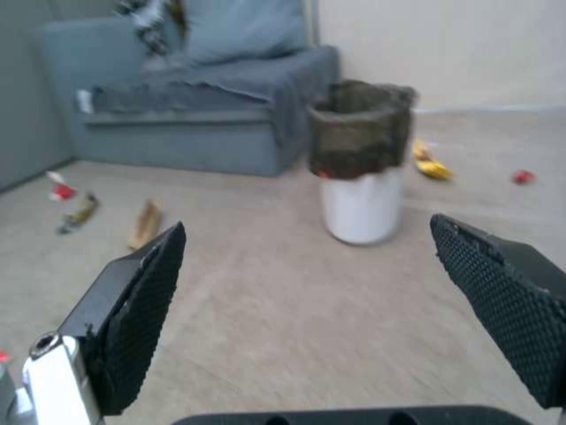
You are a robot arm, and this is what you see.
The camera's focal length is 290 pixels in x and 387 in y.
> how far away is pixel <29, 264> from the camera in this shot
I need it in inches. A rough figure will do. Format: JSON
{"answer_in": 34}
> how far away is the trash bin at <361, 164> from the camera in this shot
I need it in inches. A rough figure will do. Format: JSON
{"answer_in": 26}
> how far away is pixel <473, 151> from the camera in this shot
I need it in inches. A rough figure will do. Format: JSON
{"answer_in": 42}
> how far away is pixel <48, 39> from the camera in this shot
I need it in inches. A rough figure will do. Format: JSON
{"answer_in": 58}
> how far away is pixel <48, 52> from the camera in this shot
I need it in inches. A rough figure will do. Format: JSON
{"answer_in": 59}
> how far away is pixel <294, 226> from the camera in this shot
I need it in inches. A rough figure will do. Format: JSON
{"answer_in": 33}
